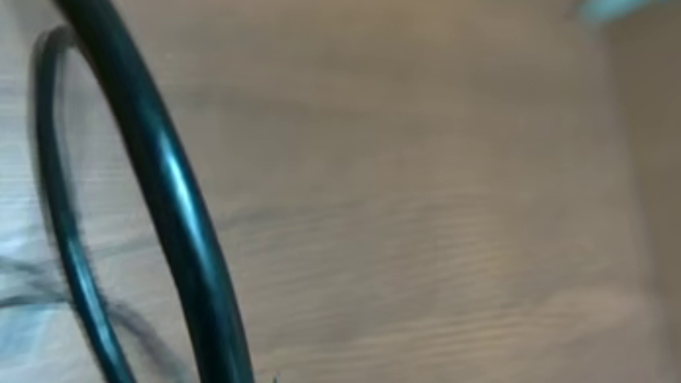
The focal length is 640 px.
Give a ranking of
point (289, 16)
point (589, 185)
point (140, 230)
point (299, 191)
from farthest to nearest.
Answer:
point (589, 185), point (289, 16), point (299, 191), point (140, 230)

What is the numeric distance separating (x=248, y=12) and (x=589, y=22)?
57.4cm

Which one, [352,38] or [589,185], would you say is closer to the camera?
[352,38]

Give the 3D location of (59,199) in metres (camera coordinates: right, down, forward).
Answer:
(-0.194, 0.005, 0.419)

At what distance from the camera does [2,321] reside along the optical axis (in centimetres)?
37.9

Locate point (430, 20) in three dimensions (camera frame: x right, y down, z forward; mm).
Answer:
(95, -185, 722)

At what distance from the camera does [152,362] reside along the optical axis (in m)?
0.438

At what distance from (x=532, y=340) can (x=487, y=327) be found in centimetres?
7.6

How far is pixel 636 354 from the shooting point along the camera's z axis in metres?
0.846

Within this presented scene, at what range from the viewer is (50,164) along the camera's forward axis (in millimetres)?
421

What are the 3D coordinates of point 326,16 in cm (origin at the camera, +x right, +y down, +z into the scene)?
(-1.5, -16.7, 62.3)

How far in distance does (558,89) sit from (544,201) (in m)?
0.161

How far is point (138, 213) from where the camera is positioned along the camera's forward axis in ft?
1.495

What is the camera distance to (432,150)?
679 millimetres

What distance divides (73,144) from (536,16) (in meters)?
0.640

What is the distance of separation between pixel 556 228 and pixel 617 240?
130 millimetres

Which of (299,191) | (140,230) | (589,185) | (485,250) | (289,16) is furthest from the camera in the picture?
(589,185)

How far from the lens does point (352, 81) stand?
62.7 centimetres

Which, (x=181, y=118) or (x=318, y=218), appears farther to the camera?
(x=318, y=218)

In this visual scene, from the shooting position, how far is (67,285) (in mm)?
411

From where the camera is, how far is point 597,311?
809 mm

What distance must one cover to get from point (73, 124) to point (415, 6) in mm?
412

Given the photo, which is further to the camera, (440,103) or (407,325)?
(440,103)
